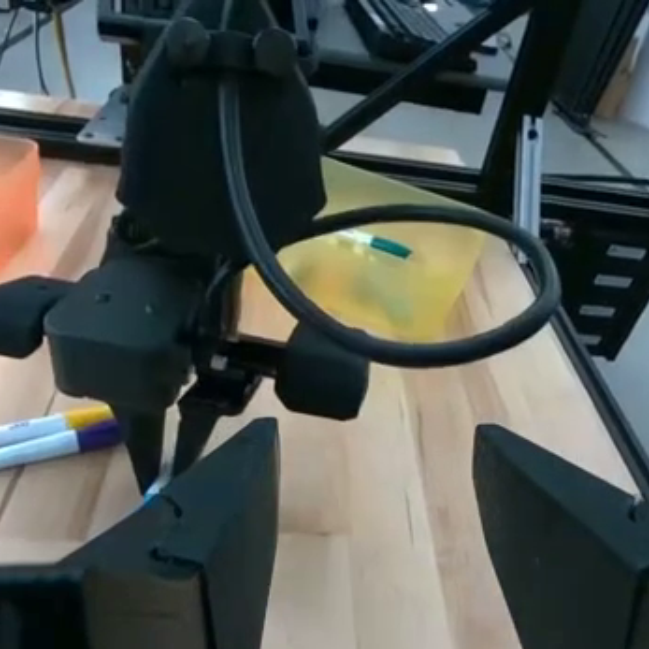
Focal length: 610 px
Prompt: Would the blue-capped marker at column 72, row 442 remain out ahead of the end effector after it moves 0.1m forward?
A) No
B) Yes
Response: B

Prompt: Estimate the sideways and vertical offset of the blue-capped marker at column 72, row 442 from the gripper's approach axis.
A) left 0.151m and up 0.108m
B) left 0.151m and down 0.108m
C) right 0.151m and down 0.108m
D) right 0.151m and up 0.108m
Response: B

